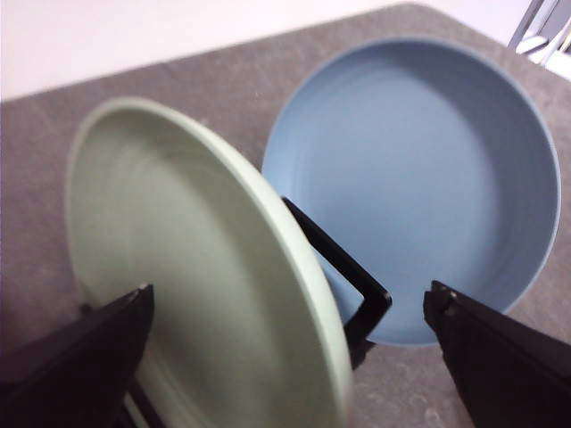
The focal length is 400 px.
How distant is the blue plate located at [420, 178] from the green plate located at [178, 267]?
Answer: 6.6 in.
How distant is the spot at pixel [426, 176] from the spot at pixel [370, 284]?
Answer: 3.3 in.
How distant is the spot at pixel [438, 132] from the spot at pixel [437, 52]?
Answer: 1.9 in.
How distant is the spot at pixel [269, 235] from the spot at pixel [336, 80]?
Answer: 7.1 in.
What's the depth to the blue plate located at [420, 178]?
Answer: 10.9 in.
